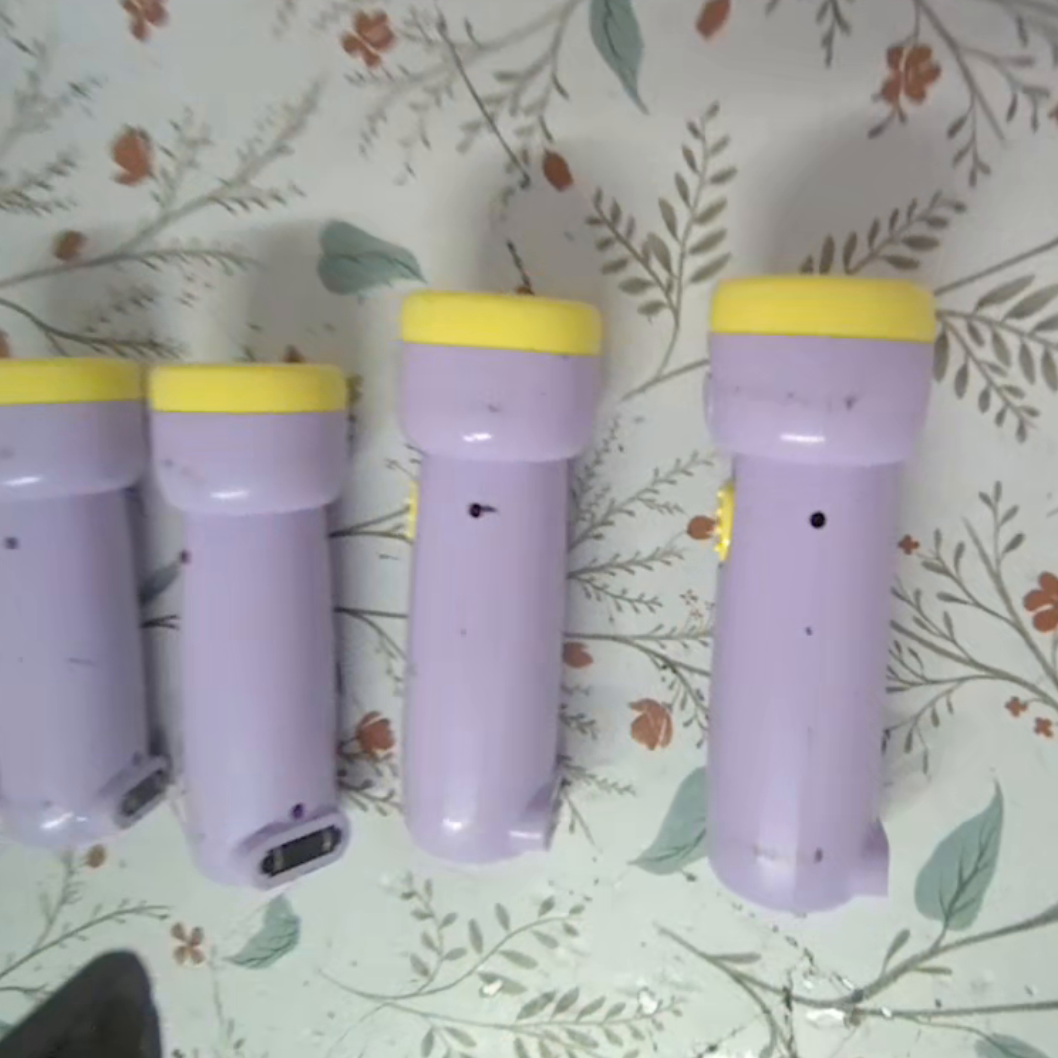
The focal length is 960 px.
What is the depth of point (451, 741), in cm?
21.5
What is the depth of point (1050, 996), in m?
0.212
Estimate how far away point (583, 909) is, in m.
0.244
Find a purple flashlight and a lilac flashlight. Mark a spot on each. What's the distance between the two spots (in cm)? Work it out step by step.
Purple flashlight: at (822, 340), depth ≈ 18.1 cm
Lilac flashlight: at (243, 424), depth ≈ 22.1 cm
Offset in the image plane ≈ 12.6 cm
Depth offset = 22.1 - 18.1 = 4.0 cm
Distance = √(offset in the image plane² + depth offset²) = √(12.6² + 4.0²) = 13.2 cm
